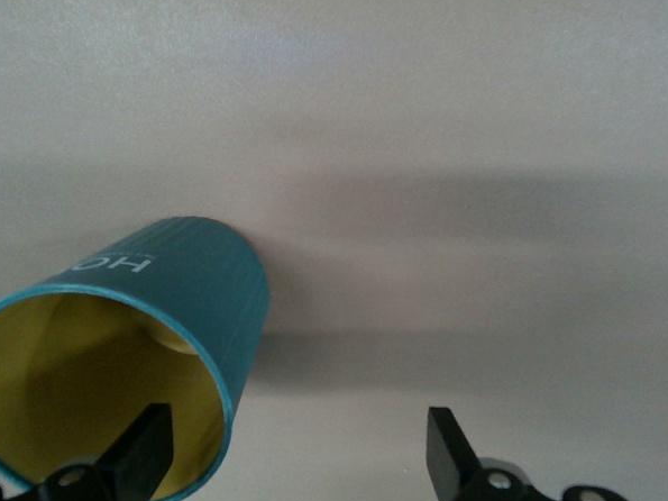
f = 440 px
- farther from viewpoint the spot at pixel [15, 354] vs the spot at pixel [499, 492]: spot at pixel [15, 354]
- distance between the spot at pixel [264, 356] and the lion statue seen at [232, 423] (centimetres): Not in view.
- the cup seen at [183, 311] ↔ the spot at pixel [396, 269] distance (centimetres): 11.5
- the spot at pixel [328, 84] observed depth (centimetres): 19.0
